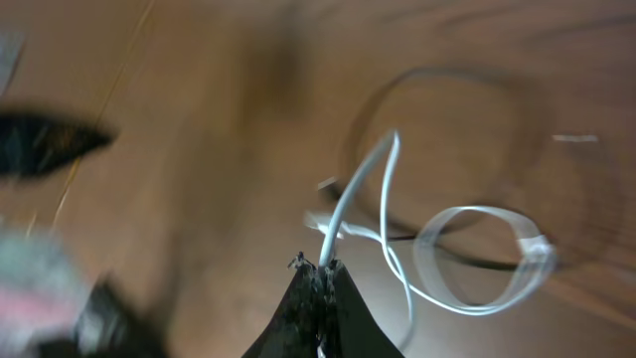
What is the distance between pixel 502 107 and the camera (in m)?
0.360

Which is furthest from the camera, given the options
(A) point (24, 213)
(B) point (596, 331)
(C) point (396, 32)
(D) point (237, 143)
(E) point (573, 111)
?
(A) point (24, 213)

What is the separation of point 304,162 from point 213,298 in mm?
268

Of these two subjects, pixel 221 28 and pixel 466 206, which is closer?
pixel 466 206

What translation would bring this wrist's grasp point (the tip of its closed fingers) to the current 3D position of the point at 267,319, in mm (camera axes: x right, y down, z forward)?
(-67, 168, 364)

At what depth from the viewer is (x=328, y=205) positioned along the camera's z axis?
17.64 inches

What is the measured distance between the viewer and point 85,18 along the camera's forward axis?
80.4 centimetres

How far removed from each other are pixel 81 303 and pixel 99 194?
254mm

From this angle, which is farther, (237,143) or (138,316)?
(138,316)

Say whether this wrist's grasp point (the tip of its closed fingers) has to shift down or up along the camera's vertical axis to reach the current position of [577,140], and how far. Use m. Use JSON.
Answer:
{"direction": "up", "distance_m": 0.071}

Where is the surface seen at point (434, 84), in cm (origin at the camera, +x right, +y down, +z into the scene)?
(15.2, -11.8, 40.7)

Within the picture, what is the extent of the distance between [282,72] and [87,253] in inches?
25.14

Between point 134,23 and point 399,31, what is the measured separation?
31.13 inches

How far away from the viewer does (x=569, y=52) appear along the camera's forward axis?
338 millimetres

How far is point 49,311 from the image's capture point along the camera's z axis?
0.795 metres

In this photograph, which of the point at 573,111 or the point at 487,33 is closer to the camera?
the point at 573,111

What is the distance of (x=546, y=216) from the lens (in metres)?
0.316

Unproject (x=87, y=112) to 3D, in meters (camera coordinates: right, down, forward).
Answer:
(-0.617, -0.176, 0.869)

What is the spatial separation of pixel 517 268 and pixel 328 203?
0.759ft

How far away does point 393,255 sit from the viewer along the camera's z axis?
15.21 inches

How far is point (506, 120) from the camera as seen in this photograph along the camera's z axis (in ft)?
1.164

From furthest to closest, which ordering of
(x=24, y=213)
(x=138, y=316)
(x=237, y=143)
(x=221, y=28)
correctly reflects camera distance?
(x=24, y=213) > (x=221, y=28) > (x=138, y=316) > (x=237, y=143)

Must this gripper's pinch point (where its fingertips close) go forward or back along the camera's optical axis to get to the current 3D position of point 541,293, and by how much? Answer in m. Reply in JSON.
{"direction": "forward", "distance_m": 0.210}

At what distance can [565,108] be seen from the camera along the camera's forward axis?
1.077ft

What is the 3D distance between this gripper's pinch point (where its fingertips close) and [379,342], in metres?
0.041

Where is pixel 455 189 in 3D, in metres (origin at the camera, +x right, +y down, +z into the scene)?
(0.160, 0.014, 0.366)

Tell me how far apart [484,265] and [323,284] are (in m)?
0.317
